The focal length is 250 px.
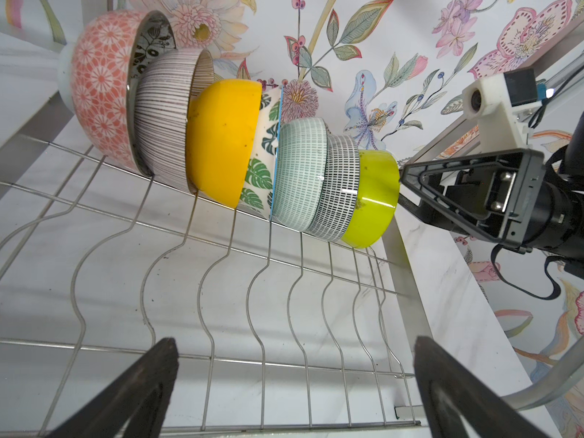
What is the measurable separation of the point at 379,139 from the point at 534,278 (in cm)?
41.8

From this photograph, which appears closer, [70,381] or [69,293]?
[70,381]

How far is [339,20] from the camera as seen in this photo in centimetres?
35.3

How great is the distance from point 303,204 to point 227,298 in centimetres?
11.0

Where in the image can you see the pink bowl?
(101, 87)

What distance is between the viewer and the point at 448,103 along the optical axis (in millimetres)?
508

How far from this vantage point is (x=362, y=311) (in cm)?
31.0

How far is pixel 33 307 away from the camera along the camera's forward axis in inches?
6.57

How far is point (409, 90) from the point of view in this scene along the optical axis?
0.47 m

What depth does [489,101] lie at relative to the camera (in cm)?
20.4

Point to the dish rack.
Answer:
(407, 276)

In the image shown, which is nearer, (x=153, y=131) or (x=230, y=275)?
(x=153, y=131)

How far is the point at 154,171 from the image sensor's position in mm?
211

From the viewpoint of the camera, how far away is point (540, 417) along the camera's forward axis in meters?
0.39

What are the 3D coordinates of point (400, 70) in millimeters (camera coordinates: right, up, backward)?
(196, 251, -434)

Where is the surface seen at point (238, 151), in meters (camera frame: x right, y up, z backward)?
(-0.043, 0.051, -0.198)

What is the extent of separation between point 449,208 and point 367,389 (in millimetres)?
196

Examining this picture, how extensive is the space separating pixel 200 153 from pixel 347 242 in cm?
16.6

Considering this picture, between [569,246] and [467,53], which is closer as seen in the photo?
[569,246]
